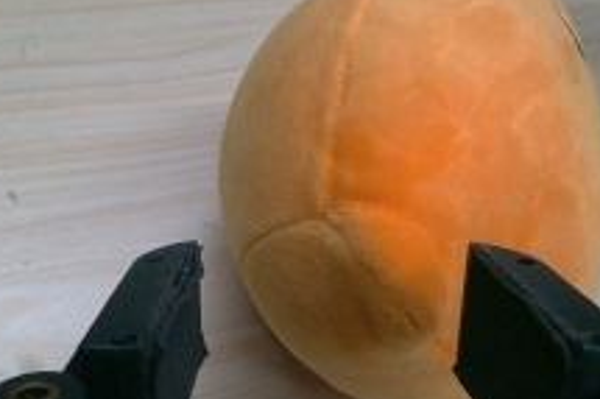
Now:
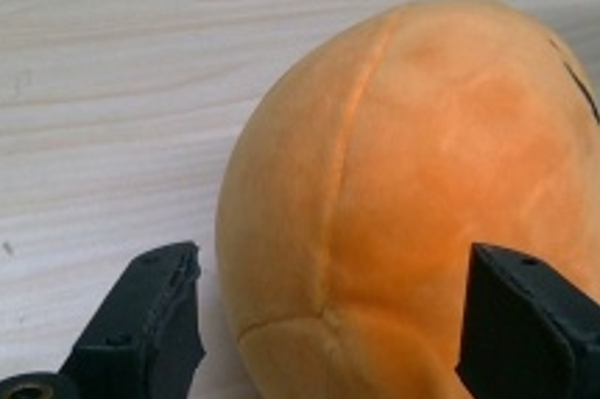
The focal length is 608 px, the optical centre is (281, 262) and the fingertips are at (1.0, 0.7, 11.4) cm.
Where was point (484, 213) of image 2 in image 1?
[478, 121]
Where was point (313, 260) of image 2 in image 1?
[317, 165]
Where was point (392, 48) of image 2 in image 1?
out of view
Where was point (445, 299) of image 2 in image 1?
[442, 197]
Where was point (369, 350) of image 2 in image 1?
[371, 238]
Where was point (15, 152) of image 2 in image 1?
[20, 109]
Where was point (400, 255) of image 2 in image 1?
[399, 156]
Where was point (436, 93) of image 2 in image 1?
[433, 14]
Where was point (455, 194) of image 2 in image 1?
[451, 102]
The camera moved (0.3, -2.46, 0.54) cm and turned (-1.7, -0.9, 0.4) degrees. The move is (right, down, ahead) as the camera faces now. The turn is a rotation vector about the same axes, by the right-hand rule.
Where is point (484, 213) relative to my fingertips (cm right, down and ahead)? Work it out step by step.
Match in image 1: (478, 121)
Lens distortion: small
Corrected for the turn = (478, 121) rotated by (1.7, 0.9, -0.4) degrees = (489, 100)
Disparity in y = 100 − 213 = -113 px
Pixels from centre = 100 − 262 = -162 px
Depth = (focal length × move down − pixels from centre × move ahead) ÷ disparity = (608 × (-2.46) − (-162) × 0.54) ÷ (-113) = (-1495.68 − (-87.48)) ÷ (-113) = -1408.2 ÷ (-113) = 12.5 cm
Right of the camera = (x − centre x) × depth ÷ focal length = (484 − 281) × 12.5 ÷ 608 = 4.2 cm
Down from the camera = (y − centre y) × depth ÷ focal length = (213 − 262) × 12.5 ÷ 608 = -1.0 cm
Offset = (right, down, depth) − fingertips = (4.2, -1.0, 12.5) − (1.0, 0.7, 11.4) = (3.2, -1.7, 1.1) cm
Between the fingers? no
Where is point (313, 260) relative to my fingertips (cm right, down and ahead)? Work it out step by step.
Match in image 1: (317, 165)
Lens distortion: small
Corrected for the turn = (317, 165) rotated by (1.7, 0.9, -0.4) degrees = (326, 146)
Disparity in y = 146 − 260 = -114 px
Pixels from centre = 146 − 262 = -116 px
Depth = (focal length × move down − pixels from centre × move ahead) ÷ disparity = (608 × (-2.46) − (-116) × 0.54) ÷ (-114) = (-1495.68 − (-62.64)) ÷ (-114) = -1433.04 ÷ (-114) = 12.6 cm
Right of the camera = (x − centre x) × depth ÷ focal length = (313 − 281) × 12.6 ÷ 608 = 0.7 cm
Down from the camera = (y − centre y) × depth ÷ focal length = (260 − 262) × 12.6 ÷ 608 = 0.0 cm
Offset = (right, down, depth) − fingertips = (0.7, 0.0, 12.6) − (1.0, 0.7, 11.4) = (-0.3, -0.7, 1.2) cm
Between the fingers? maybe
